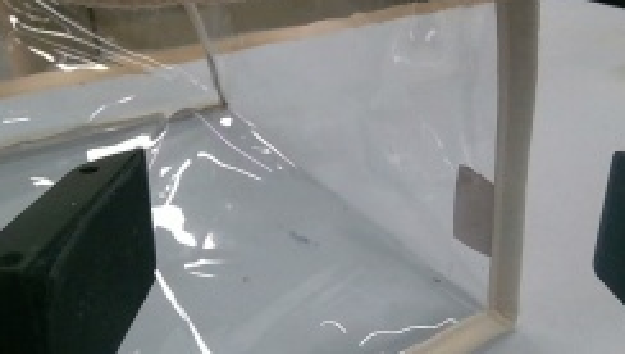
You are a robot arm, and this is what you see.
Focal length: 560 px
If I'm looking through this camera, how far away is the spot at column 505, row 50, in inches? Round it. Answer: around 6 in
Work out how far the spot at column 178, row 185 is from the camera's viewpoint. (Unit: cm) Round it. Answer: around 30 cm
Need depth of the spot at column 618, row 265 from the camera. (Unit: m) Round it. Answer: around 0.10 m
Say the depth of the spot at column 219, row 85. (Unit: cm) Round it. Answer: around 39 cm
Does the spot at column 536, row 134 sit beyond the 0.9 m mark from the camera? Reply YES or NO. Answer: NO
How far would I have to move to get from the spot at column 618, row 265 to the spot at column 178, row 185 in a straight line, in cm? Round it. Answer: around 24 cm
